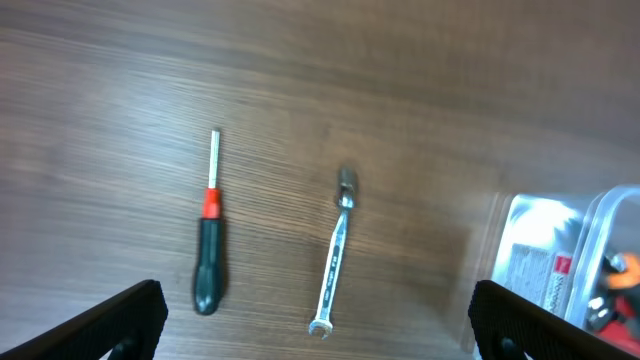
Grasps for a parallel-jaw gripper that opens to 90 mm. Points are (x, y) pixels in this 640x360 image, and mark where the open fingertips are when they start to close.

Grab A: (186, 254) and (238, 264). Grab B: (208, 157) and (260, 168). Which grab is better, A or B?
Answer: A

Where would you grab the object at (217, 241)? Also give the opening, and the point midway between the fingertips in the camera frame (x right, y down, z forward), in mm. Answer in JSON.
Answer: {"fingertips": [[188, 247], [235, 249]], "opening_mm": 37, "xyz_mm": [-88, 54, 263]}

